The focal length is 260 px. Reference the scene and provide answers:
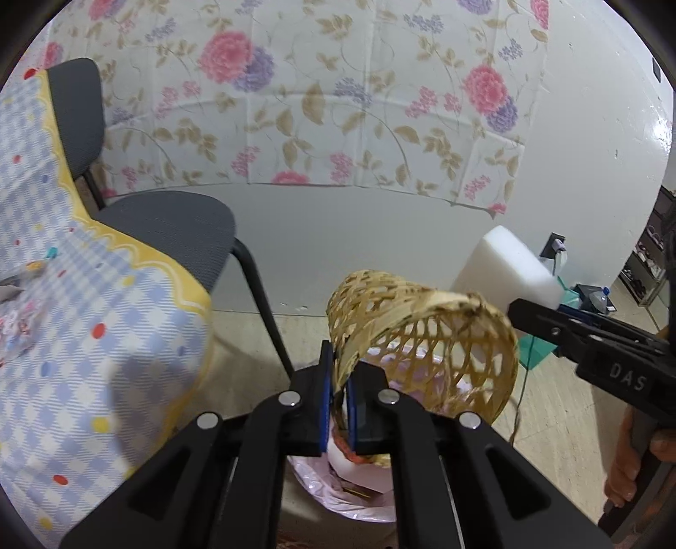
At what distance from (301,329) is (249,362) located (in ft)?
0.59

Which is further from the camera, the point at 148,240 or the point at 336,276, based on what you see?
the point at 336,276

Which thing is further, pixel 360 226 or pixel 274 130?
pixel 360 226

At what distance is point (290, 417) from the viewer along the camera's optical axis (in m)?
0.07

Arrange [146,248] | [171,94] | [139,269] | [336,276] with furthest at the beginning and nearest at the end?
[336,276] > [171,94] > [146,248] > [139,269]

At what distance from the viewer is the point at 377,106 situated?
0.39m

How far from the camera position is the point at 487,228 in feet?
1.89

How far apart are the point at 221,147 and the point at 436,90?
16.98 inches

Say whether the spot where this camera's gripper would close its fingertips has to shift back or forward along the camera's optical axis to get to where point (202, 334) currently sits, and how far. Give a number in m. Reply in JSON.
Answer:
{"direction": "forward", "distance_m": 0.081}

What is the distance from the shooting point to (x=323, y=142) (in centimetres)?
44.0

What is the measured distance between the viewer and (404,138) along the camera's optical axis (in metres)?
0.43

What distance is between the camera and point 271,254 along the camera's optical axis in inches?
24.24

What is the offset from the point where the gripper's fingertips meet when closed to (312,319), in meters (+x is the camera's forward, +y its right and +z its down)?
(0.642, -0.072, 0.068)

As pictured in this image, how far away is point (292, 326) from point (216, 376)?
26.4cm

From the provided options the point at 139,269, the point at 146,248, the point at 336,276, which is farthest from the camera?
the point at 336,276

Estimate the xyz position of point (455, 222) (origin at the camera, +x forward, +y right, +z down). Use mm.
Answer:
(565, 282, -150)

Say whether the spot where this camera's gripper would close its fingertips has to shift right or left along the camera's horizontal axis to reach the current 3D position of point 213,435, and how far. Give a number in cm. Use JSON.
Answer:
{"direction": "left", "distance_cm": 3.3}

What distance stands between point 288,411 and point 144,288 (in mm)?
189

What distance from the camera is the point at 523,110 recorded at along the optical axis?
0.36 metres

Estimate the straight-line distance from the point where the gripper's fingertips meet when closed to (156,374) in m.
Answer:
0.15

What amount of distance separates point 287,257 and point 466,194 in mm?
452

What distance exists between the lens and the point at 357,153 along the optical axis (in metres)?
0.46

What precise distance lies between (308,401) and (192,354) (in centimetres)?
17.3

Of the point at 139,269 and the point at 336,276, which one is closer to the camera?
the point at 139,269

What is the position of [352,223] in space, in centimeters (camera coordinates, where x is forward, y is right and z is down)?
(56.7, 3.5, -13.6)

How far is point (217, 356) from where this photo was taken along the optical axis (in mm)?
640

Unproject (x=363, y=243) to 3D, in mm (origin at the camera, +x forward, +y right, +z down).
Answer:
(603, 62, -99)
